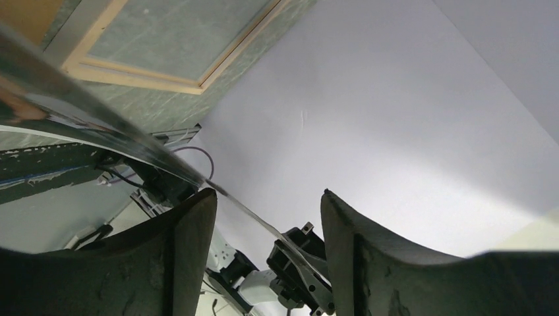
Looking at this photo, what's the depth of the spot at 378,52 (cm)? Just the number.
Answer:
78.7
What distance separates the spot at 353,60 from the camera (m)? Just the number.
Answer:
0.798
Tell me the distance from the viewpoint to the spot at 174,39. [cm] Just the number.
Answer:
39.1
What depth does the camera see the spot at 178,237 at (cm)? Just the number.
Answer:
9.1
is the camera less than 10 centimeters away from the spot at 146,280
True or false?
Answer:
True
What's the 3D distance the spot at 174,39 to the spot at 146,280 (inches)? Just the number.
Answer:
15.5
